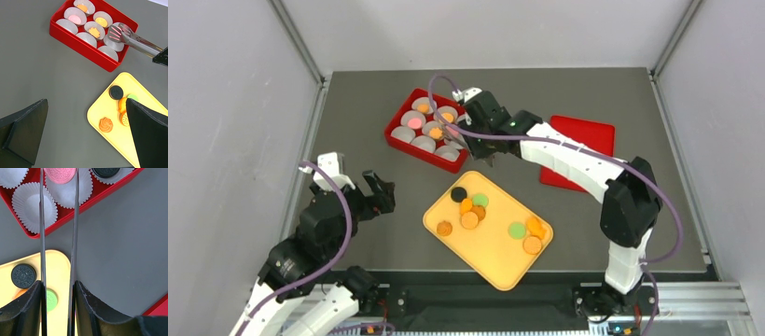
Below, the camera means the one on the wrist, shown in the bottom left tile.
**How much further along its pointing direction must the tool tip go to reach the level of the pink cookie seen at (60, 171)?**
4.3 in in the pointing direction.

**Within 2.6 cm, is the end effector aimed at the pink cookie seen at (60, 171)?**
Nope

